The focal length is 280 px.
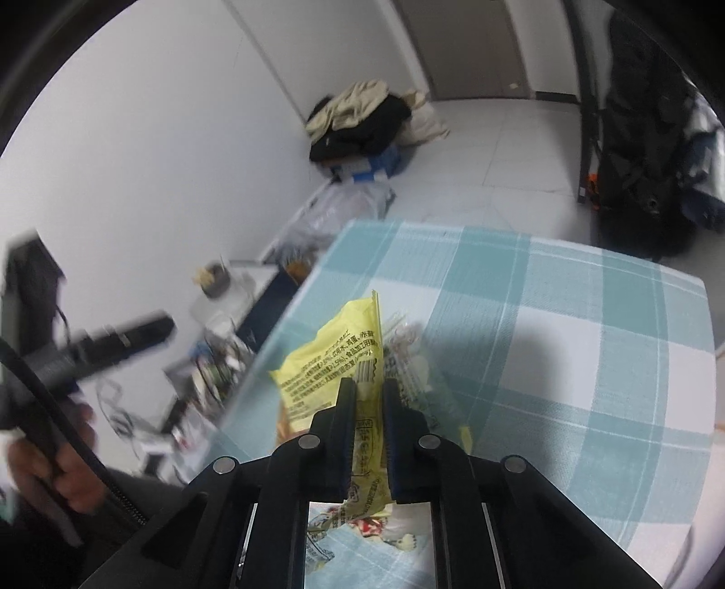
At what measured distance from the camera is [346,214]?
921 millimetres

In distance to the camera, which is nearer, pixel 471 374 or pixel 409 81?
pixel 471 374

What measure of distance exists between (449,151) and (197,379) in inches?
56.66

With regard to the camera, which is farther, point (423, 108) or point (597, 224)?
point (423, 108)

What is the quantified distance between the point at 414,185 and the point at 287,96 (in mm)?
718

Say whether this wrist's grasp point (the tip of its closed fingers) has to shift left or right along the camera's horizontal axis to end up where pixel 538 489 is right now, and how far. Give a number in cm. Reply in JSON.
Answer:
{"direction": "right", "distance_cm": 4.3}

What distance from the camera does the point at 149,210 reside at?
0.658 meters

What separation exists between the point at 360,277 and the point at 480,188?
914mm

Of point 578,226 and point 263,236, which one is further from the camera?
point 263,236

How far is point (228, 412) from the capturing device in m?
0.254

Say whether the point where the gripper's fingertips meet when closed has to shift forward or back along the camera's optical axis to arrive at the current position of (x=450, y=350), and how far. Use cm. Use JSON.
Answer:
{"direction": "forward", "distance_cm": 7.8}

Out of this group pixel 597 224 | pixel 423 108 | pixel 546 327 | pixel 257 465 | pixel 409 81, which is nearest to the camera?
pixel 257 465

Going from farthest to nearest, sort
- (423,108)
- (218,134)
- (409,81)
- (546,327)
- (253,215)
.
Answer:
(409,81) > (423,108) > (253,215) > (218,134) > (546,327)

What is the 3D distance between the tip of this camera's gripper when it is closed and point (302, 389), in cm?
4.0

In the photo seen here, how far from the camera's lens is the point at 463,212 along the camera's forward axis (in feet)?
2.960

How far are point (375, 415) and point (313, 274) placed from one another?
0.750 feet

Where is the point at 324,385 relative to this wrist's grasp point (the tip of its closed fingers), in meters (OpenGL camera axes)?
(-0.024, 0.000, -0.007)

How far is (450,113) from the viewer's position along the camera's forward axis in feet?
4.963

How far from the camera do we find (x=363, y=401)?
118 millimetres

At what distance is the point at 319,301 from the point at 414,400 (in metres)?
0.166

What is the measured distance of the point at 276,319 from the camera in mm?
771

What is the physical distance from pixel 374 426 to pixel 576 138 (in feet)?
5.450

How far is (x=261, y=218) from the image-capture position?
3.360 ft

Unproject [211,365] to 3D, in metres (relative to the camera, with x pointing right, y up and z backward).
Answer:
(-0.476, -0.156, -0.736)

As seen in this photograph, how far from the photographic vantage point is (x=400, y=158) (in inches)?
50.84

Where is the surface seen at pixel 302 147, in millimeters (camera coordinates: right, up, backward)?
(-303, 752, -1081)

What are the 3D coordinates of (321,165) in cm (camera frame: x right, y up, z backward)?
(-22.9, 71.0, -119.3)
